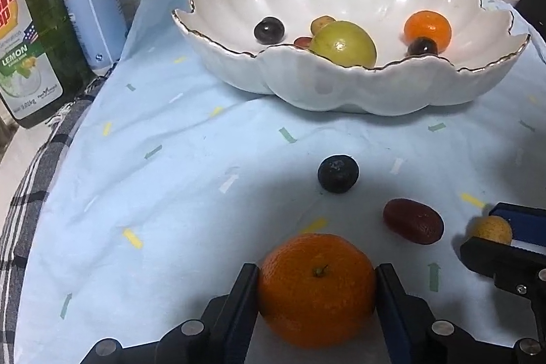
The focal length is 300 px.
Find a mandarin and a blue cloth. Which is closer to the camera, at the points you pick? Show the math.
Mandarin: pixel (317, 289), depth ~ 9.6 cm
Blue cloth: pixel (172, 174), depth ~ 16.8 cm
Comparison: 9.6 < 16.8
Closer to the camera: mandarin
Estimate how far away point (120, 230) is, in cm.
14.4
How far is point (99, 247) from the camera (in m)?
0.137
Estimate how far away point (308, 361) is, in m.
0.111
